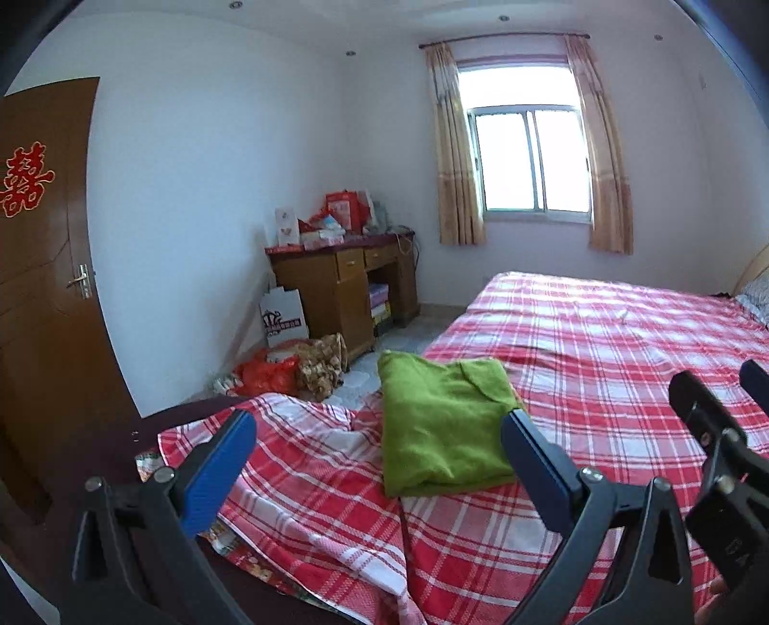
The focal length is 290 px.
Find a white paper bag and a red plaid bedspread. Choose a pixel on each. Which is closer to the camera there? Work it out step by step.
White paper bag: pixel (281, 311), depth ≈ 184.1 cm
Red plaid bedspread: pixel (591, 355), depth ≈ 54.9 cm
Comparison: 54.9 < 184.1
Closer: red plaid bedspread
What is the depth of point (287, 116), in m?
1.790
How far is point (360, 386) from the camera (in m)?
1.664
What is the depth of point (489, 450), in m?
0.322
